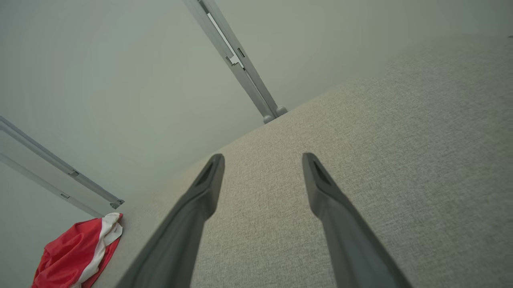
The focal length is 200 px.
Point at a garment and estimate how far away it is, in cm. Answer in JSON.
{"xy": [77, 254], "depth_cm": 36.2}
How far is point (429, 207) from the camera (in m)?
0.163
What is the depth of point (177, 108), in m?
0.751
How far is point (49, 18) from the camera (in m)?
0.577
